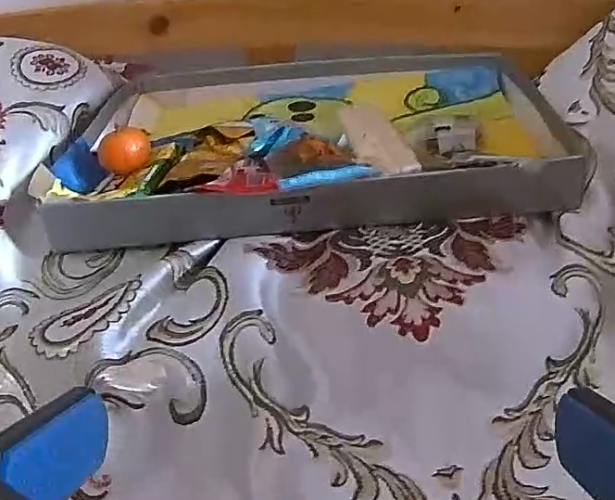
Query: Range to the shiny white cloth at pixel column 343, row 358?
1: 1024 mm
2: 504 mm
3: 718 mm
4: 354 mm
Result: 4
Query: Estimate the distance from the camera to the orange fruit at pixel column 122, row 149.
1: 224 mm
2: 325 mm
3: 472 mm
Result: 3
Query: Say the depth of the tray at pixel column 306, row 214.
1: 975 mm
2: 275 mm
3: 640 mm
4: 420 mm
Result: 4
Query: So how far is the orange fruit at pixel column 122, row 149 from pixel column 569, row 356?
1: 185 mm
2: 322 mm
Result: 2
Query: Is pixel column 229, row 213 farther from the camera than pixel column 532, row 302?
1: Yes
2: No
Result: 1
Query: Say whether pixel column 282, row 216 sits closer to the lens than pixel column 13, row 163 does.
1: Yes
2: No
Result: 1
